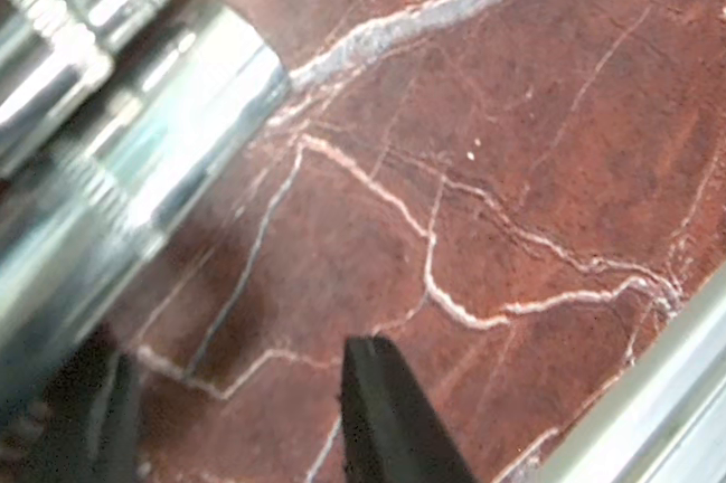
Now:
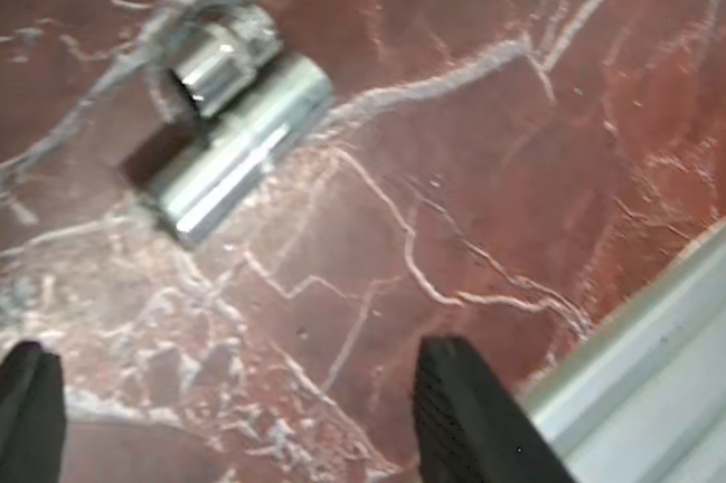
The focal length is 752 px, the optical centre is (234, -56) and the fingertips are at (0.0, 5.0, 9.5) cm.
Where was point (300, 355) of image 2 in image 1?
[251, 475]
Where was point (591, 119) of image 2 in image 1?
[703, 7]
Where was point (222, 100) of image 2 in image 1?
[42, 124]
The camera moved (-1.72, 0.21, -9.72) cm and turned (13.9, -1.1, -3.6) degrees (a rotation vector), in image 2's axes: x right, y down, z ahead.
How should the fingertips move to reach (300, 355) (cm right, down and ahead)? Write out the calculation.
In image 1: (251, 475)
Lens distortion: small
Corrected for the turn = (251, 475) rotated by (-13.9, 1.1, 3.6) degrees = (223, 814)
Disparity in y = 814 - 355 = 459 px
Pixels from centre = 814 - (-56) = 870 px
Depth = (focal length * move down - pixels from centre * move ahead) / disparity = (752 * 0.21 - 870 * (-9.72)) / 459 = (157.92 - (-8456.4)) / 459 = 8614.32 / 459 = 18.8 cm
Right of the camera ≈ 1.6 cm
Down from the camera ≈ 9.6 cm
Offset = (right, down, depth) - fingertips = (1.6, 9.6, 18.8) - (0.0, 5.0, 9.5) = (1.6, 4.6, 9.3) cm
Between the fingers? no
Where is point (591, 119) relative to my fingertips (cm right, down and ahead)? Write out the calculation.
In image 1: (703, 7)
Lens distortion: small
Corrected for the turn = (703, 7) rotated by (-13.9, 1.1, 3.6) degrees = (740, 233)
Disparity in x = 740 - 591 = 149 px
Pixels from centre = 740 - 234 = 506 px
Depth = (focal length * move right - pixels from centre * move ahead) / disparity = (752 * (-1.72) - 506 * (-9.72)) / 149 = (-1293.44 - (-4918.32)) / 149 = 3624.88 / 149 = 24.3 cm
Right of the camera ≈ 11.6 cm
Down from the camera ≈ 5.3 cm
Offset = (right, down, depth) - fingertips = (11.6, 5.3, 24.3) - (0.0, 5.0, 9.5) = (11.6, 0.3, 14.8) cm
Between the fingers? no
